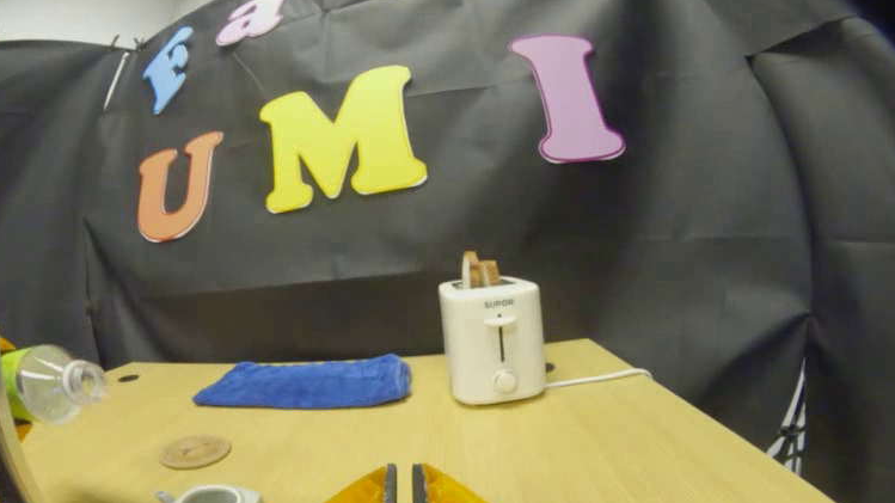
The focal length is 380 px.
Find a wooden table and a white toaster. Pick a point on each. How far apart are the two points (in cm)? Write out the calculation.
Wooden table: at (599, 459), depth ~ 28.9 cm
White toaster: at (492, 341), depth ~ 45.2 cm
Gap in the image plane ~ 13.1 cm
Depth gap = 45.2 - 28.9 = 16.3 cm
Straight-line distance = sqrt(gap in the image plane**2 + depth gap**2) = sqrt(13.1**2 + 16.3**2) = 20.9 cm
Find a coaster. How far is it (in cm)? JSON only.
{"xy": [196, 451], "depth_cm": 36.0}
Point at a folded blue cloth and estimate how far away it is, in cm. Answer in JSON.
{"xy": [306, 381], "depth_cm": 57.4}
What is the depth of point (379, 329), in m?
0.73
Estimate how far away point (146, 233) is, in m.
0.85
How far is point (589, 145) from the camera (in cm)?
56.4
